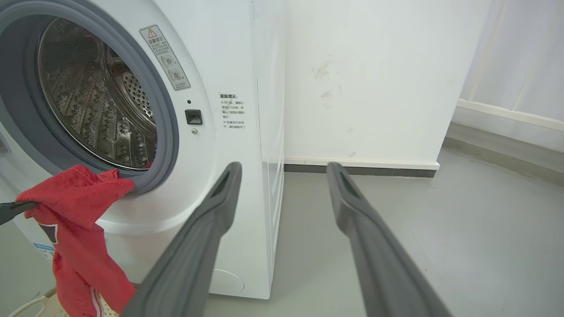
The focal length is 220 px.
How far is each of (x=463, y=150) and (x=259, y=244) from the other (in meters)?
1.333

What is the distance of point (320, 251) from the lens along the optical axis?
26.24 inches

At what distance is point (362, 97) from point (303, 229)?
0.549 metres

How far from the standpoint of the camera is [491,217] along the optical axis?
77.2cm

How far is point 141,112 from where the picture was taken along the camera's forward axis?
29.63 inches

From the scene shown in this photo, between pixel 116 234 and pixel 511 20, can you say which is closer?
pixel 116 234

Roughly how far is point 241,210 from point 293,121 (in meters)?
0.619

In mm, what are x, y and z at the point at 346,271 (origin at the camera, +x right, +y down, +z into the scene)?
(186, 328, 608)

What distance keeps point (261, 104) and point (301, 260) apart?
1.704 feet

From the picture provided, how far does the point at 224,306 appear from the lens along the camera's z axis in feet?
1.748

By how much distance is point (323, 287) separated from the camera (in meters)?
0.569

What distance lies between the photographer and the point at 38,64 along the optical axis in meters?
0.389

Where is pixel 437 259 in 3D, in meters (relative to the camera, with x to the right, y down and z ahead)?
(0.468, 0.311, 0.631)

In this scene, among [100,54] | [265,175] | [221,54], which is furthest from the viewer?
[100,54]

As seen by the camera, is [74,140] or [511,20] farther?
[511,20]

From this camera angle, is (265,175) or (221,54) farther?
(265,175)

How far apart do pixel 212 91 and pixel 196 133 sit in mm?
82

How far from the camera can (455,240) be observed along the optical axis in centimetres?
68.9

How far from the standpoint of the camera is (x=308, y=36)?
0.777 meters

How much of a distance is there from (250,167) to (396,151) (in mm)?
825

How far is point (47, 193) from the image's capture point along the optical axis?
0.267 meters

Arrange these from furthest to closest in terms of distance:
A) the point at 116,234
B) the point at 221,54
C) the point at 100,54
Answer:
the point at 100,54, the point at 116,234, the point at 221,54

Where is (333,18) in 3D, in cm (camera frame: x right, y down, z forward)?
(18.3, -47.3, 74.3)
